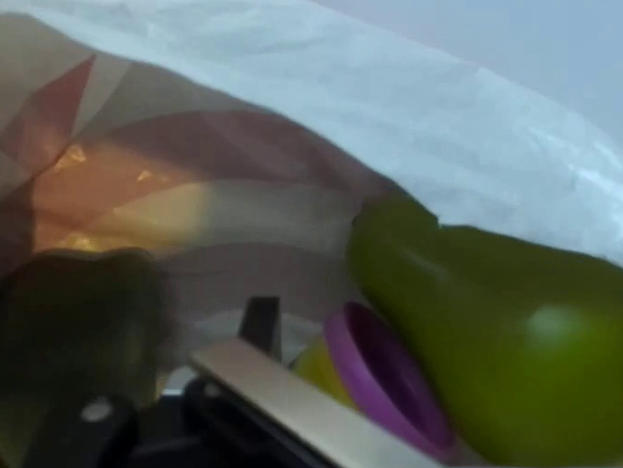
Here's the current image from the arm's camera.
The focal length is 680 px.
Query: Is the distance from the camera to the spot at pixel column 358, row 28 smaller than the distance from the camera to the spot at pixel column 285, row 156?
Result: Yes
Query: nearer the camera? the spot at pixel column 457, row 13 or the pear at column 535, row 333
Result: The pear at column 535, row 333
Query: The spot at pixel column 549, row 355 closer than 7 cm to the lens?
Result: No
Query: What is the distance between the camera and the spot at pixel column 323, row 271 (cm)? Roughly is fine.
Result: 22 cm
